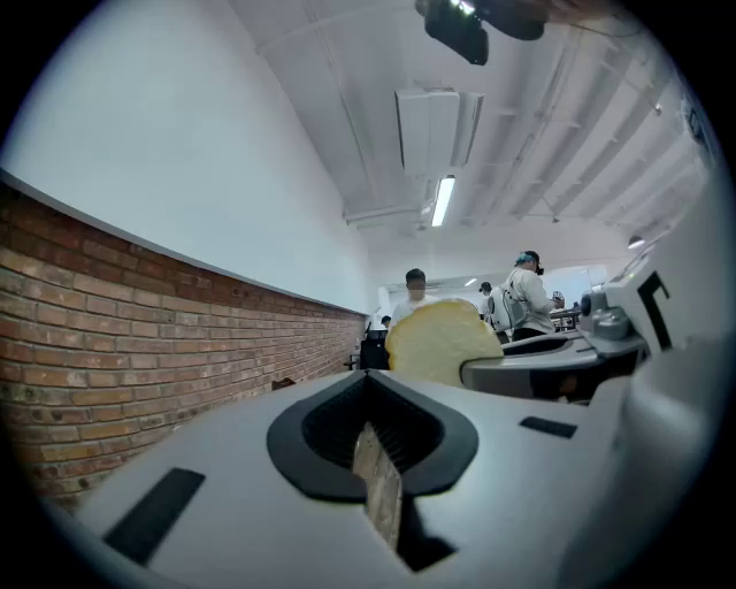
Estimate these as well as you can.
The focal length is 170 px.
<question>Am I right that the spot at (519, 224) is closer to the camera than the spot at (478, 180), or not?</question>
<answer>No</answer>
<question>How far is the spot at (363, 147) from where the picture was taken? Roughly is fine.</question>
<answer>1.7 meters</answer>
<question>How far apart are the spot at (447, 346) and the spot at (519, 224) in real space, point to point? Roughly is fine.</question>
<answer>5.4 meters</answer>
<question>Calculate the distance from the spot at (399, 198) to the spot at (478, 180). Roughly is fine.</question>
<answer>1.5 meters</answer>
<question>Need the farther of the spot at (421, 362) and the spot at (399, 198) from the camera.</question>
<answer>The spot at (399, 198)</answer>
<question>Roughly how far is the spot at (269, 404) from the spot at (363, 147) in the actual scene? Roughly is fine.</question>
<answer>2.4 meters</answer>
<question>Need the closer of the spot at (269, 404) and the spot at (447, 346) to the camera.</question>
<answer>The spot at (269, 404)</answer>
